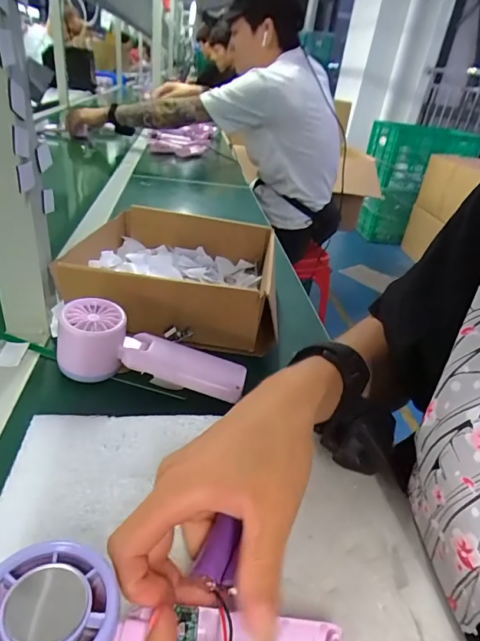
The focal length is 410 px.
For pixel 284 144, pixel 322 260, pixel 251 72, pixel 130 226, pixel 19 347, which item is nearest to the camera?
pixel 19 347

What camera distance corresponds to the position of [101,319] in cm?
35.3

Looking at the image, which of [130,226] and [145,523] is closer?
[145,523]

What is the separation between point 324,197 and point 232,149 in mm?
634

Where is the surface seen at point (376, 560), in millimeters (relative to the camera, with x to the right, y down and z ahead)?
(84, 147, 253)

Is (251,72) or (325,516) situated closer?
(325,516)

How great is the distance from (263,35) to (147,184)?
0.75 metres

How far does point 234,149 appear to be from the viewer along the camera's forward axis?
5.879 feet

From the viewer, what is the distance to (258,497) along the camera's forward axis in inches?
7.93

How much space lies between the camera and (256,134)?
1264 mm

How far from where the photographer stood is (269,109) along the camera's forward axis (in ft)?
3.84

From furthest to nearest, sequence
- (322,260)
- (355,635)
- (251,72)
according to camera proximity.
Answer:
(322,260)
(251,72)
(355,635)

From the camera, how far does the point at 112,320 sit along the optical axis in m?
0.35

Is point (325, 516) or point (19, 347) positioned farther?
point (19, 347)

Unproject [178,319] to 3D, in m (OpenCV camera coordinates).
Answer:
(-0.062, -0.001, 0.412)

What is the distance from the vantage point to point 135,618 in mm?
188

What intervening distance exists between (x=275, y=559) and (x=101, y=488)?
0.444 feet

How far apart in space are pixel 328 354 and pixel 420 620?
15.8 cm

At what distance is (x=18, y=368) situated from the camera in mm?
367

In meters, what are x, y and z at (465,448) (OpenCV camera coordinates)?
(0.117, 0.066, 0.214)

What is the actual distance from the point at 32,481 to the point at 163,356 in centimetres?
13.6

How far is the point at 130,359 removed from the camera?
348 millimetres

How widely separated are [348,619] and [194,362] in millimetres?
214
